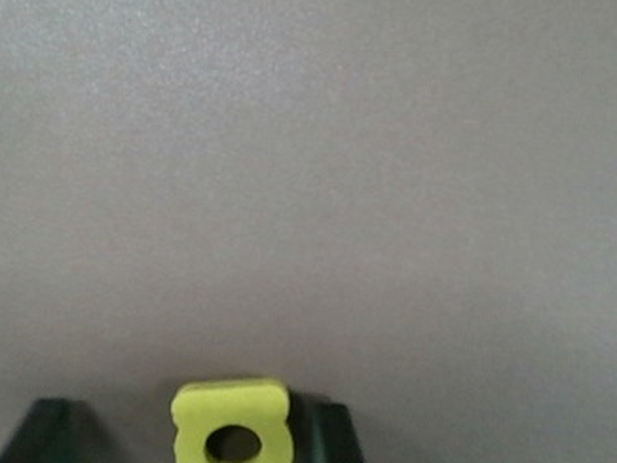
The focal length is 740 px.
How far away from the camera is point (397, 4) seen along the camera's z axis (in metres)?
0.158

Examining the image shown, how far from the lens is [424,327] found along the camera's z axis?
0.530 feet

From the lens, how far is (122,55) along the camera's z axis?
15.5 centimetres

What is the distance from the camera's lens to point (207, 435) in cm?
15.4

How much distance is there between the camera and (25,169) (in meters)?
0.156

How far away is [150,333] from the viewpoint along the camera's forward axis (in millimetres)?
159

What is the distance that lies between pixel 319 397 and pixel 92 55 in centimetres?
8.9

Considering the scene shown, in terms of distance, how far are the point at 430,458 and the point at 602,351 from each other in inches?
1.69

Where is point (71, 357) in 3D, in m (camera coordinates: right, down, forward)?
(-0.052, 0.027, 0.158)

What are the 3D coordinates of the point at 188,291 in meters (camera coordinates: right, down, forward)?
(-0.026, 0.013, 0.159)

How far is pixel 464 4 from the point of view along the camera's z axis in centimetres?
15.8

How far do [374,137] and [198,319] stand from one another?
0.179 ft

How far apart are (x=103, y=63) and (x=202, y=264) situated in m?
0.049

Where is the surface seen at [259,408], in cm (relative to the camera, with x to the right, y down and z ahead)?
(-1.0, 3.6, 15.3)

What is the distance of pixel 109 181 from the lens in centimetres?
15.7

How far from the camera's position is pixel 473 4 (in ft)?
0.520

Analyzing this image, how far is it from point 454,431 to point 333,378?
2.8 cm

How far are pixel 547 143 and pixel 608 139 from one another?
0.042ft
